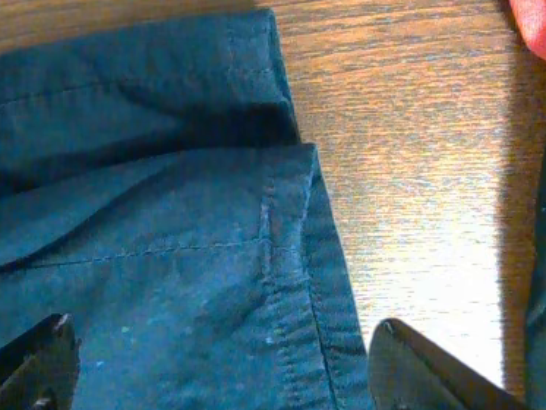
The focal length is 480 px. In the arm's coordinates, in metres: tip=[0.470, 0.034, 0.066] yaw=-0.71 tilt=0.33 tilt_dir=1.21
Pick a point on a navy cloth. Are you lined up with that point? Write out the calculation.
Navy cloth: at (85, 182)
Where the gripper would land: (243, 258)
Offset right in the image ≈ -0.052 m
Offset up in the image ≈ 0.022 m
Image right, in the arm's axes = (cos(yaw), sin(yaw)) = (cos(-0.71), sin(-0.71)) = (0.758, -0.652)
Image up, in the arm's axes = (-sin(yaw), cos(yaw)) = (0.652, 0.758)
Move = offset right · image right + offset up · image up = -0.052 · (0.758, -0.652) + 0.022 · (0.652, 0.758) = (-0.025, 0.051) m
New position = tip + move = (0.470, 0.034) + (-0.025, 0.051) = (0.445, 0.085) m
Distance to move = √((-0.025)² + 0.051²) = 0.057 m
Lined up (within 0.02 m)? 0.057 ≥ 0.02, so no
